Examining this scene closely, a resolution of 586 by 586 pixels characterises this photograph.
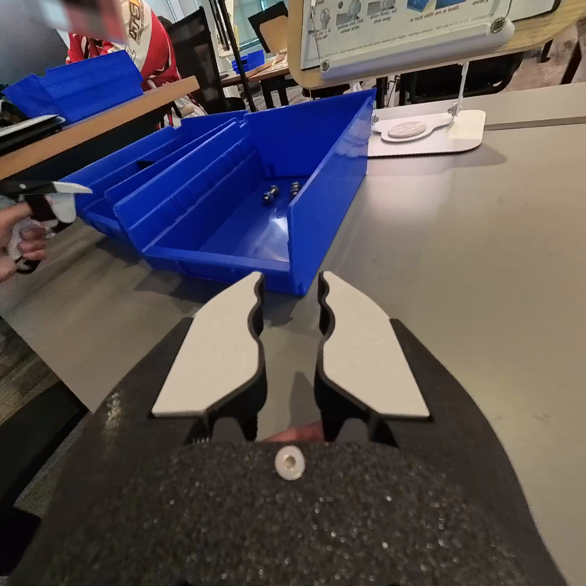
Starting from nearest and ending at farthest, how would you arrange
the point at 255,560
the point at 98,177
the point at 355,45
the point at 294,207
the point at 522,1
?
the point at 255,560 → the point at 294,207 → the point at 522,1 → the point at 355,45 → the point at 98,177

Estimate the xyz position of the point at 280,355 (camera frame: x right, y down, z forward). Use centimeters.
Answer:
(-1.1, 5.3, 21.1)

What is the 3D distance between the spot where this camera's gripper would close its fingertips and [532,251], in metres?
0.228

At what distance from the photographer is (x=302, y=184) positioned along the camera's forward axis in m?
0.412

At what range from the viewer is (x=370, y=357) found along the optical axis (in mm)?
78

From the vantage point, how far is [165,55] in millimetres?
1021

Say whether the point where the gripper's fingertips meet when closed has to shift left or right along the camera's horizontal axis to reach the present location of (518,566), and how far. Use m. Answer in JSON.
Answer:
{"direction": "right", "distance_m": 0.035}

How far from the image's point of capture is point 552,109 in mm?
379

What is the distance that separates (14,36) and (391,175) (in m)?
4.242

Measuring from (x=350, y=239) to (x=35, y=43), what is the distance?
432.3cm

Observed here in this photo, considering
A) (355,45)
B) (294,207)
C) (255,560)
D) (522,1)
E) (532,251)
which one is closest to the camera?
(255,560)

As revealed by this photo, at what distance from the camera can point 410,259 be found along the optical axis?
247mm

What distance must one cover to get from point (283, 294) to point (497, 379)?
7.14 inches

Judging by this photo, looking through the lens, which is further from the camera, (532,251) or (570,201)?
(570,201)

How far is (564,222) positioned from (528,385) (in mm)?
181

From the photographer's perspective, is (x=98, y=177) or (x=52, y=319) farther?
(x=98, y=177)

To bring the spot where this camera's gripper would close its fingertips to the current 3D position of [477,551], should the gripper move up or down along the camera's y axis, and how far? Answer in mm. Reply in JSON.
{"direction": "down", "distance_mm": 51}

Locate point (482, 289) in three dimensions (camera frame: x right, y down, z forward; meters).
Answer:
(0.159, -0.003, 0.206)

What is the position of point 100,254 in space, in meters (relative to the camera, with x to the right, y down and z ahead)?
(-0.335, -0.068, 0.427)

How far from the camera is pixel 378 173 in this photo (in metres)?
0.380

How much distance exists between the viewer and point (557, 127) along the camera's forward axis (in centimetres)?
34.3

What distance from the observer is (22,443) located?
0.255 m

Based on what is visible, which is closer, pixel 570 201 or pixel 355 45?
pixel 570 201

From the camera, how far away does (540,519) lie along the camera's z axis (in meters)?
0.118

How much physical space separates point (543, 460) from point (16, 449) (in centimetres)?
44.1

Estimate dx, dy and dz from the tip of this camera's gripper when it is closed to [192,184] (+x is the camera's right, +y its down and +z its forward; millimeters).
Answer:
(-135, -136, 189)

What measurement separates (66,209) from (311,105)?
0.407 m
